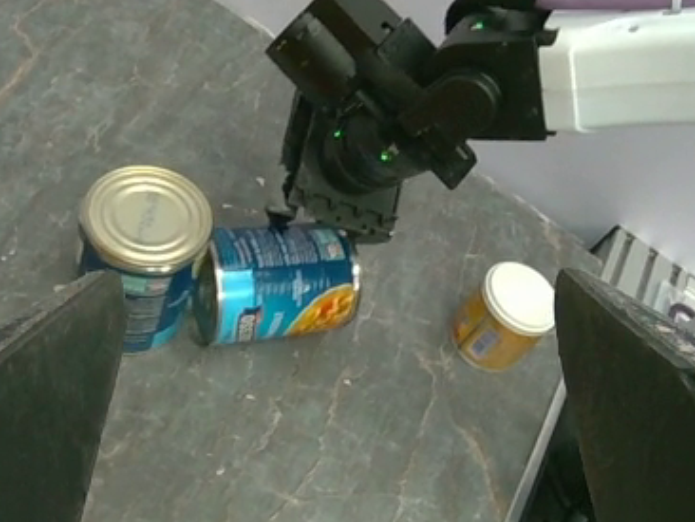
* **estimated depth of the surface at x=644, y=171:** 30.1 inches.
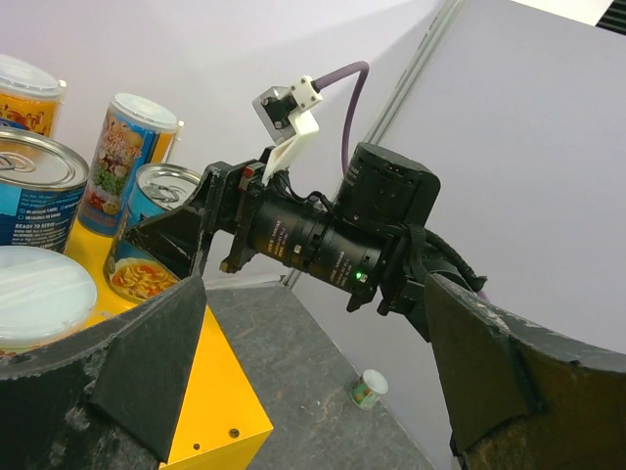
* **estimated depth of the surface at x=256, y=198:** 11.5 inches.
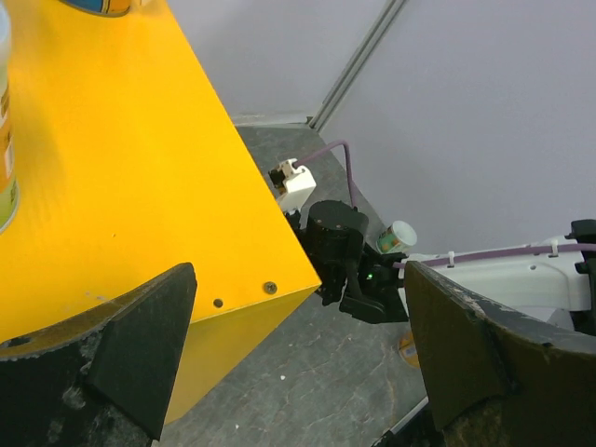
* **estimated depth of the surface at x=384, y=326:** 28.0 inches.
